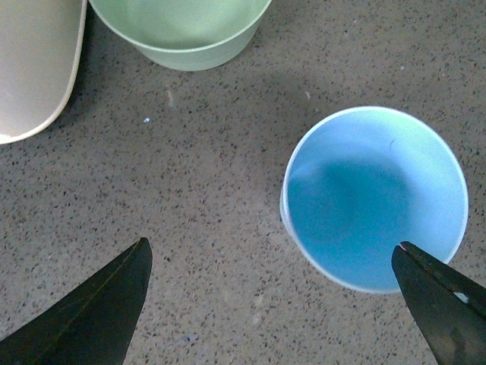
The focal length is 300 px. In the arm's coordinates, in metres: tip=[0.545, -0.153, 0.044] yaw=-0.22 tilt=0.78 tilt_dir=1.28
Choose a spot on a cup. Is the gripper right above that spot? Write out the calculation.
Cup: pixel (336, 204)
Where the gripper would land: (242, 258)
Offset right in the image ~ 0.063 m
Offset up in the image ~ 0.036 m
Image right, in the arm's axes = (cos(yaw), sin(yaw)) = (cos(-0.22), sin(-0.22)) = (0.976, -0.218)
Image up, in the arm's axes = (-sin(yaw), cos(yaw)) = (0.218, 0.976)
Move = offset right * image right + offset up * image up = 0.063 * (0.976, -0.218) + 0.036 * (0.218, 0.976) = (0.069, 0.021) m
Target = tip + move = (0.545, -0.153) + (0.069, 0.021) = (0.614, -0.132) m
Distance to move = sqrt(0.069**2 + 0.021**2) = 0.072 m
Lined up (within 0.02 m)? 0.072 >= 0.02, so no
